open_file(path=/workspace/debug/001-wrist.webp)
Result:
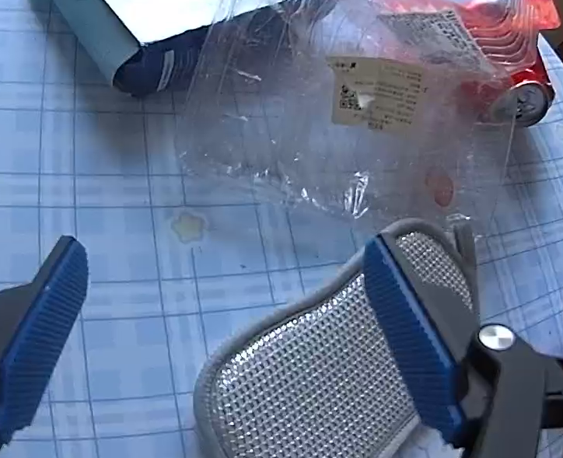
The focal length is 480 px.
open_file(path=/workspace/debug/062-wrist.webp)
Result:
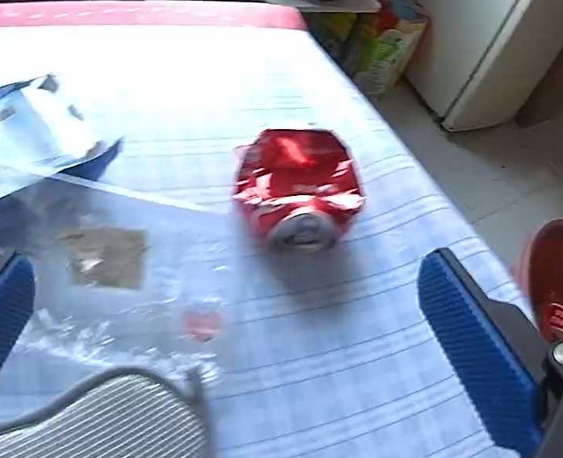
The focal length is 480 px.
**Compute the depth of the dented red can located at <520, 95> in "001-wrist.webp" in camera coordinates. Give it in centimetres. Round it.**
30 centimeters

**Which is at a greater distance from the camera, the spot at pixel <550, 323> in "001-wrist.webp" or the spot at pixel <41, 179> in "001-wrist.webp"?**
the spot at pixel <550, 323> in "001-wrist.webp"

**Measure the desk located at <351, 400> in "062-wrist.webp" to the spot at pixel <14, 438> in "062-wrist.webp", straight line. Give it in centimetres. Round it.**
22 centimeters

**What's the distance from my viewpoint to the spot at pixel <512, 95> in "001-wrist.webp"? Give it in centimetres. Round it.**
30 centimeters

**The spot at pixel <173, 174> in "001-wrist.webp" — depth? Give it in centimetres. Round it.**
22 centimeters

